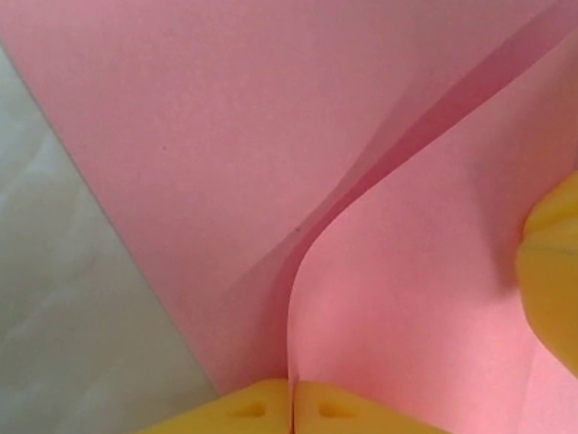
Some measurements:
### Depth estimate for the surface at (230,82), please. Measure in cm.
8.5 centimeters.

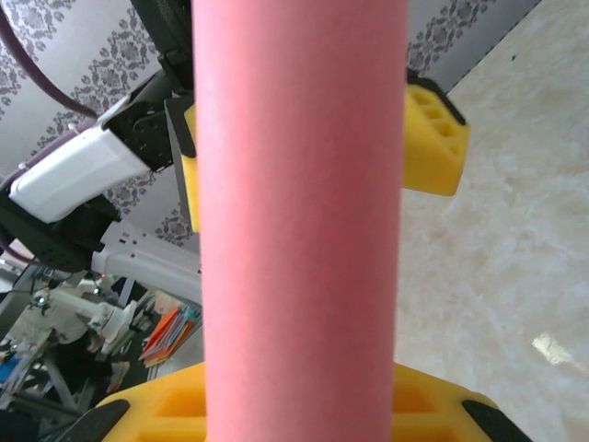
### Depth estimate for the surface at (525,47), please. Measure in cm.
59.4 centimeters.

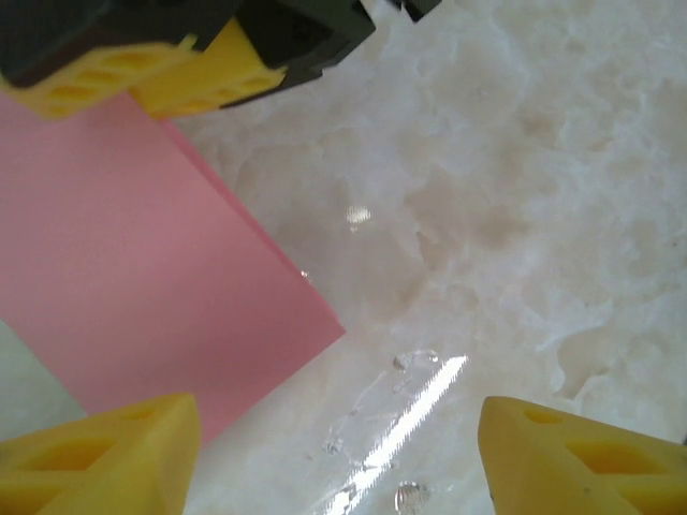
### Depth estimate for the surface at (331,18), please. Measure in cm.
9.4 centimeters.

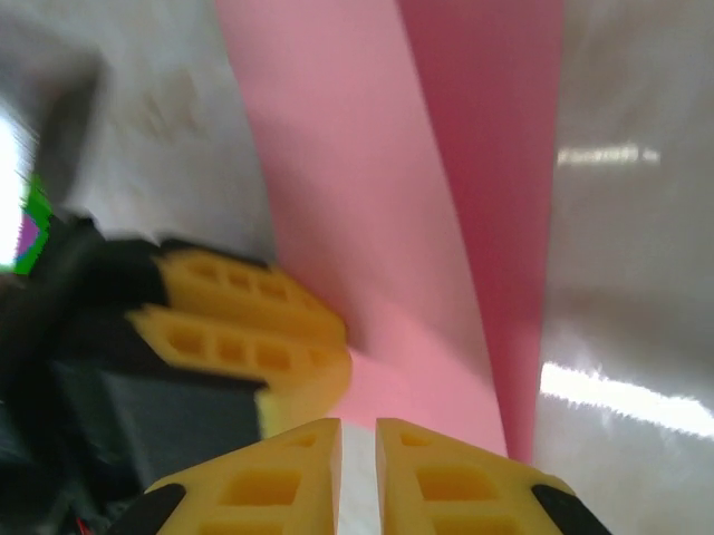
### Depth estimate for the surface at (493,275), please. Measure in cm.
11.7 centimeters.

